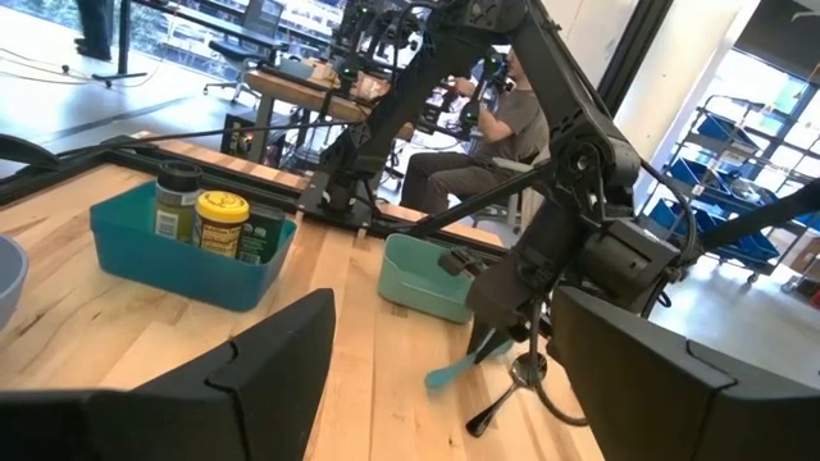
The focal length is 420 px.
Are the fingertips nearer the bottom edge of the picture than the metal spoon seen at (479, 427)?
No.
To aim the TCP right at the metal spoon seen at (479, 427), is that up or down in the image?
Down.
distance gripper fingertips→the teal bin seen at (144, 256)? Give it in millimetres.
Approx. 418 millimetres.
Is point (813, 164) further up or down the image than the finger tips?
Up.
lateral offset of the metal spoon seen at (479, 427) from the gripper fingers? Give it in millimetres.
Right by 55 millimetres.
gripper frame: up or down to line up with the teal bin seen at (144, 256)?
Down.
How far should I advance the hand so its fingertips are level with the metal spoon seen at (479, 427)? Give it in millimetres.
Approx. 223 millimetres.
